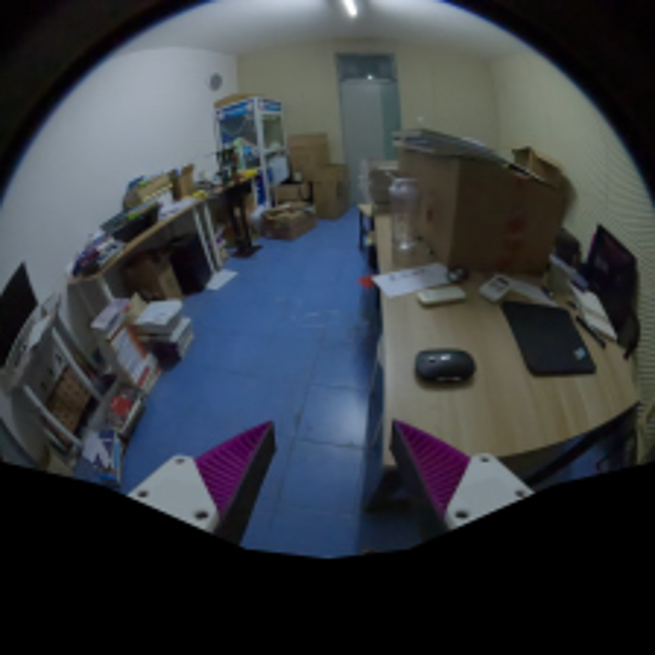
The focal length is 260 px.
The wooden desk located at [469, 410] has a depth from the camera of 32.2cm.
The z-distance from the camera to the point at [328, 267] is 213.6cm.
The real-world distance between the wooden desk located at [469, 410] and the mouse located at [443, 366] is approximately 8.1cm.
Along the camera's viewing axis, the point at [413, 168] is 68.5cm out.
distance from the point at [252, 434] to the point at [448, 413] is roughly 29.4cm
The distance between the lens and the point at [252, 434] is 13.6cm.
